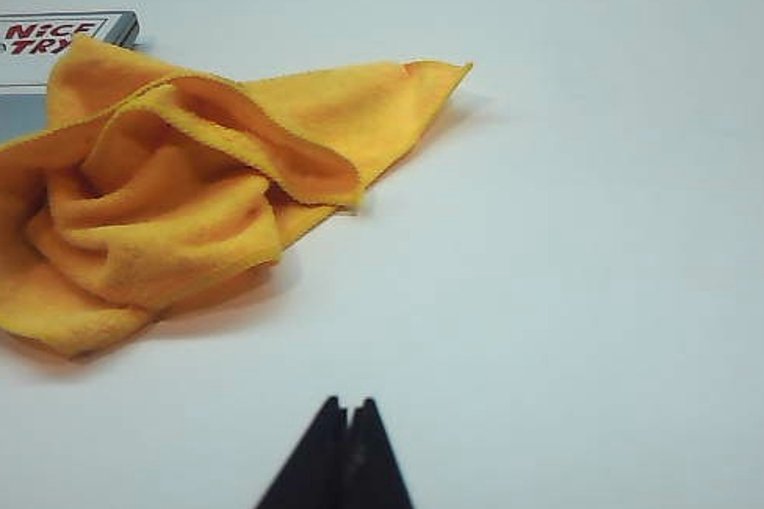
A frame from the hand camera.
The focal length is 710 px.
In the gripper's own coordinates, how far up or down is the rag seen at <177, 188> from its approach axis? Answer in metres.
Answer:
Down 0.081 m
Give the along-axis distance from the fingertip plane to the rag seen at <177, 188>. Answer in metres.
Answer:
0.172 m
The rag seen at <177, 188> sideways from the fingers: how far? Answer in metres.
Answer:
Left 0.092 m
